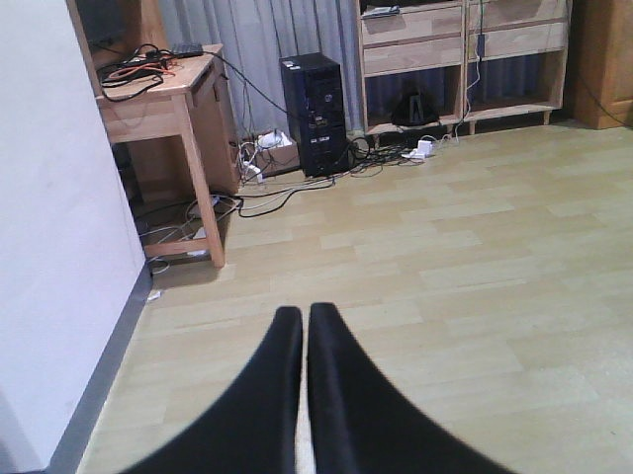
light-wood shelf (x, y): <460, 58>
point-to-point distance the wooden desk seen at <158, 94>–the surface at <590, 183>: 6.2 feet
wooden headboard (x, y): not in the image
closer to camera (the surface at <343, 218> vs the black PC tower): the surface at <343, 218>
